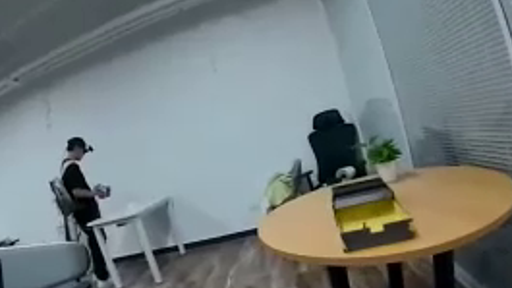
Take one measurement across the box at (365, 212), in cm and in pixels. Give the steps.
Physical span ≈ 20.2 cm
Edges: (337, 219), (398, 206)
Span in the image = sqrt((398 - 337)^2 + (219 - 206)^2) = 62 px
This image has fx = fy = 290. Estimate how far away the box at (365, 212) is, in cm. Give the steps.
Distance from the camera = focal length * physical span / span in the image = 290 * 20.2 / 62 = 94.5 cm
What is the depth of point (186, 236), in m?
3.504
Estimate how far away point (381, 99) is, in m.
2.059
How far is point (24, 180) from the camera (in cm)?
382.4
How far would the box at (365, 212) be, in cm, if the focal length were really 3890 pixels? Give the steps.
Distance from the camera = focal length * physical span / span in the image = 3890 * 20.2 / 62 = 1267.4 cm
